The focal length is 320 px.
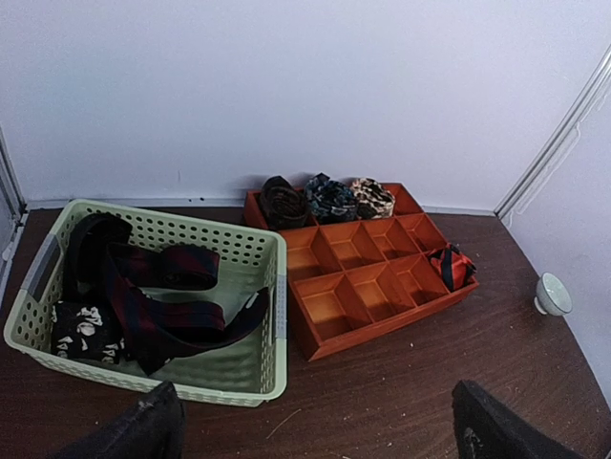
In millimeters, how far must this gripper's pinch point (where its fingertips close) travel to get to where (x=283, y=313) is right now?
244

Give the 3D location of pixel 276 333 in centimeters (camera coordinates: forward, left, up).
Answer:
(31.5, 3.9, -9.6)

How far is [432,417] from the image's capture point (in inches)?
14.99

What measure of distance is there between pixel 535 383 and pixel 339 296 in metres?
0.425

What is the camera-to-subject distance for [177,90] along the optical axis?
0.384 m

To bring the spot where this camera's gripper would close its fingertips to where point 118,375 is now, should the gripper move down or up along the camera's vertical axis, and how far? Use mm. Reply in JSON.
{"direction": "down", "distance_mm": 71}

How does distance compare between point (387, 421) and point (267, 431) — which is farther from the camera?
point (387, 421)

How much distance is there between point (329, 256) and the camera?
0.470m

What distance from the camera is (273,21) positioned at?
35.5 cm

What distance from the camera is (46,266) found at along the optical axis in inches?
10.97

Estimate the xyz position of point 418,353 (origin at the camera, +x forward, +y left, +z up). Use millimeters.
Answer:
(449, -158, -173)

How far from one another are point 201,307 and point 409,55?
0.475 m

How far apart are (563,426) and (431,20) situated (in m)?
0.758

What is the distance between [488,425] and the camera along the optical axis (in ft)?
0.226

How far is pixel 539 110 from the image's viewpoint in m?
0.603

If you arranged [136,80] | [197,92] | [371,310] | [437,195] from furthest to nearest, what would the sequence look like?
[437,195] → [371,310] → [197,92] → [136,80]

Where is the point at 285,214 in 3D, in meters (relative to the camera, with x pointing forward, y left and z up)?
(0.464, 0.042, 0.035)

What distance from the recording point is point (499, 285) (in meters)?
0.622

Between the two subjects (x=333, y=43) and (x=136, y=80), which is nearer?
(x=136, y=80)

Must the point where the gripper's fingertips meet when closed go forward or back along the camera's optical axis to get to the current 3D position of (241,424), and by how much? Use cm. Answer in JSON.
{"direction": "forward", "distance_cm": 21.9}

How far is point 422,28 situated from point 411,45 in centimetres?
3.4

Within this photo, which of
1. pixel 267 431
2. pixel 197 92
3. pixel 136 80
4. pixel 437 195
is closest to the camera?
pixel 267 431

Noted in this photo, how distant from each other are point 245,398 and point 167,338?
9.6 centimetres

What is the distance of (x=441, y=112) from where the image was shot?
1.797 ft

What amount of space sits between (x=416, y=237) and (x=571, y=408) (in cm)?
50.1

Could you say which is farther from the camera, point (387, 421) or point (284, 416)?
point (387, 421)

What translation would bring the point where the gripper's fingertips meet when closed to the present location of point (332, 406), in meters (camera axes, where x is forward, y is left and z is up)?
(0.265, -0.021, -0.154)
